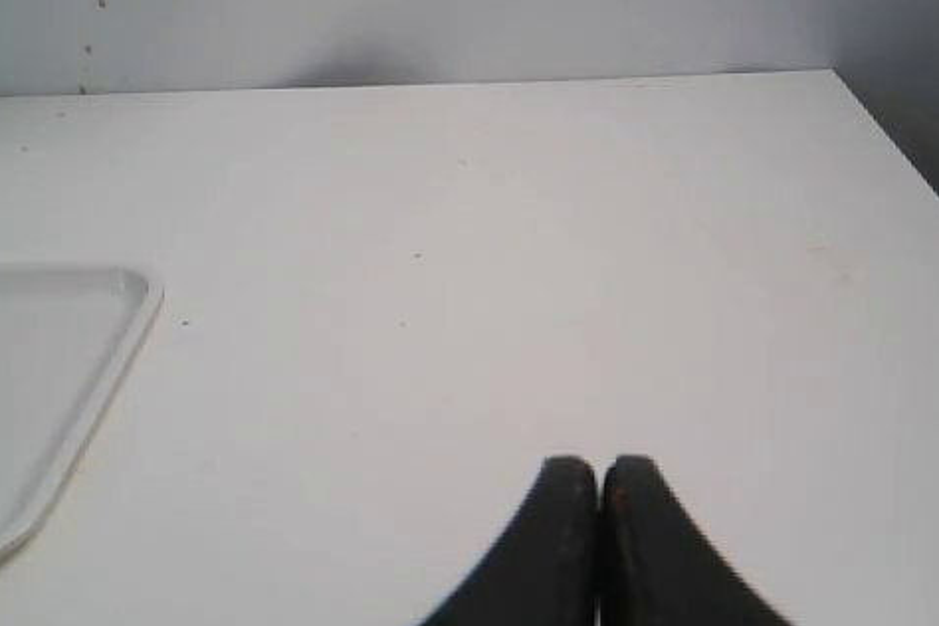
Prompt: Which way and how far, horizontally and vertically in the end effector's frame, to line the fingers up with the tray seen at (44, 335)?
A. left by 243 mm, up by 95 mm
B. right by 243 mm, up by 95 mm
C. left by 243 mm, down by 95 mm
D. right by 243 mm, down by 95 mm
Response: C.

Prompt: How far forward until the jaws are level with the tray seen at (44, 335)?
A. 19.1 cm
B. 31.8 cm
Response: B.

